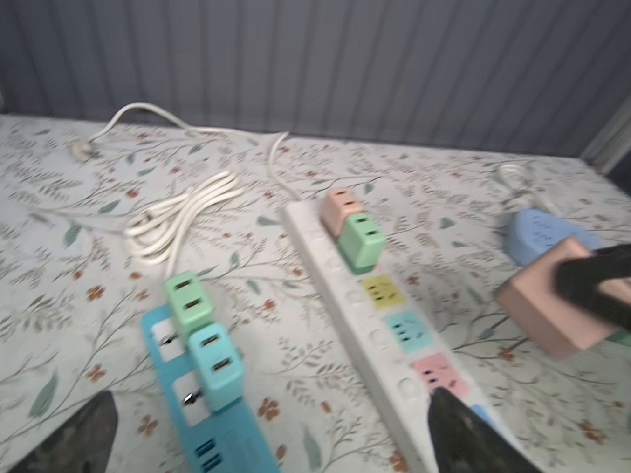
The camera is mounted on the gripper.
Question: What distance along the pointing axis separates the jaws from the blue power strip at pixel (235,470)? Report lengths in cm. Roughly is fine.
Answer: 5cm from the fingertips.

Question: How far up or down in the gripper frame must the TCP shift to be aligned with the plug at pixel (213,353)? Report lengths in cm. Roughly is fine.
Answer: Move 7cm down.

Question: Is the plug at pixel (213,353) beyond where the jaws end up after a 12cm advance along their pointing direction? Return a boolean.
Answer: false

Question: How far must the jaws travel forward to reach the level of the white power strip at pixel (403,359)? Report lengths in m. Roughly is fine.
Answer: 0.13m more.

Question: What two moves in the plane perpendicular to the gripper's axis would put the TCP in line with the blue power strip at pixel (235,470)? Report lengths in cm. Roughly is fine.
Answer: It's 2cm left and 13cm down.

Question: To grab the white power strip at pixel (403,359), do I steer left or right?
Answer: Right, no doubt.

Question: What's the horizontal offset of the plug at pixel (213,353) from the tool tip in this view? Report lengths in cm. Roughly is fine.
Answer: Looks like 4cm left.

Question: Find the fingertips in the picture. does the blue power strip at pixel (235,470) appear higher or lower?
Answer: In the picture, the blue power strip at pixel (235,470) appears lower than the fingertips.

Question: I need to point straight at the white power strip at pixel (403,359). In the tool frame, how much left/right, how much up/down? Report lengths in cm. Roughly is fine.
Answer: Go 11cm right and 12cm down.

